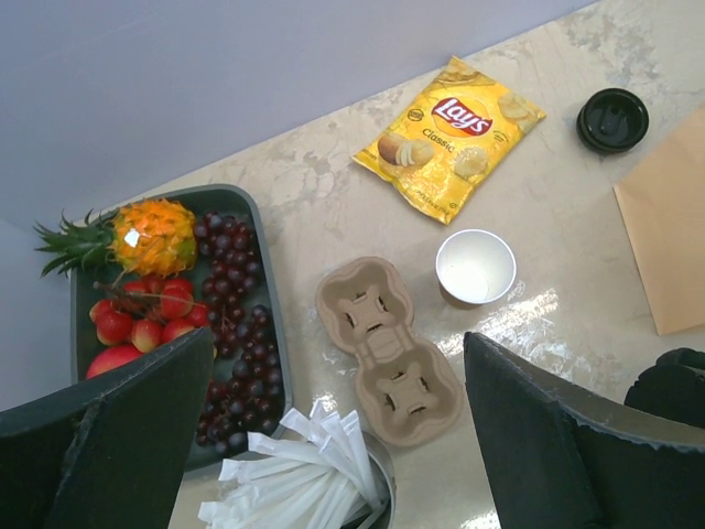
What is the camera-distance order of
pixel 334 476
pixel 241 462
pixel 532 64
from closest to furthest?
pixel 241 462
pixel 334 476
pixel 532 64

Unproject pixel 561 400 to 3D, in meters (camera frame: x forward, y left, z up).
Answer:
(0.086, -0.041, -0.027)

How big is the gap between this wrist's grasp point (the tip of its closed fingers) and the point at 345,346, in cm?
34.0

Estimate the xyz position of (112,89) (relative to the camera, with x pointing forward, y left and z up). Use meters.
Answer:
(0.495, 0.287, 0.207)

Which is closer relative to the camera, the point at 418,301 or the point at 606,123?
the point at 418,301

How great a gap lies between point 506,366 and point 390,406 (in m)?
0.41

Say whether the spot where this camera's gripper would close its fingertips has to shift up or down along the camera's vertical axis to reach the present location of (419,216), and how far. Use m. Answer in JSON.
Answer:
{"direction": "up", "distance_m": 0.097}

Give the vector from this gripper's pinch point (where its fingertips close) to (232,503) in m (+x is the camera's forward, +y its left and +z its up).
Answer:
(0.142, 0.078, -0.136)

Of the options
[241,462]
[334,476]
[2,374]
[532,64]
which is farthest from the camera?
[532,64]

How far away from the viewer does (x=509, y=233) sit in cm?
58.5

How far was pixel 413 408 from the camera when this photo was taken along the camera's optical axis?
488 millimetres

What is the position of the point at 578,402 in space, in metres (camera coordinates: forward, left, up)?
(0.085, -0.044, -0.027)

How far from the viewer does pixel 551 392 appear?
0.296 feet

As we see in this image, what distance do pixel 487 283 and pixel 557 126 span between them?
0.30m

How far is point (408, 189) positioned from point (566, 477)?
54.4 cm

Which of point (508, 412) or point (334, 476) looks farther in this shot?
point (334, 476)

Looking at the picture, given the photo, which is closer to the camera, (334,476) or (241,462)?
(241,462)

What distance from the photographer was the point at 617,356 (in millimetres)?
522

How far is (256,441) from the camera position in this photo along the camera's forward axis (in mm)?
321

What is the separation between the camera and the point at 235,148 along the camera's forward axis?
2.159ft

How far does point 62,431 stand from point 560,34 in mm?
826

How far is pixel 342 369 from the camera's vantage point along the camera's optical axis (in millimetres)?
545

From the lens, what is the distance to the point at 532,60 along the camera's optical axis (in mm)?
675

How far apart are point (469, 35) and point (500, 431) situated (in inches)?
27.13

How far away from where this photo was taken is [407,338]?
48.7 cm

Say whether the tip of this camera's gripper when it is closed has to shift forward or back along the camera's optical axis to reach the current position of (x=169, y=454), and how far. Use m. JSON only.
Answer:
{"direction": "back", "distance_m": 0.036}

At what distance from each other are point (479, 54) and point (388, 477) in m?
0.64
